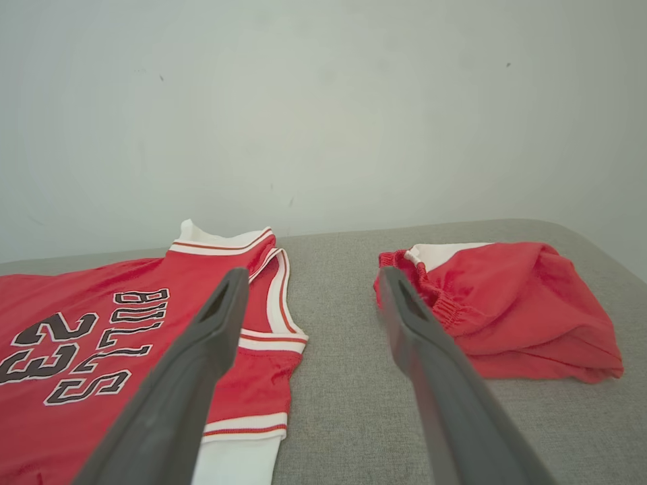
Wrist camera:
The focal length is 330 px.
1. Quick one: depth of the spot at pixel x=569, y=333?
0.239 m.
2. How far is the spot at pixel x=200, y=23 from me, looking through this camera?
0.499 m.
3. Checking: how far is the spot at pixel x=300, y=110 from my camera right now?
0.557 m.
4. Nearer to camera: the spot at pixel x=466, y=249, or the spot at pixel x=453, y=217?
The spot at pixel x=466, y=249.
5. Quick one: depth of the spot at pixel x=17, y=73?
0.542 m.
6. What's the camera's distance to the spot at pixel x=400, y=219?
0.647 m.
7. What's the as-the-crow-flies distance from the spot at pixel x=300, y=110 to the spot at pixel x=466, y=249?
0.367 m.
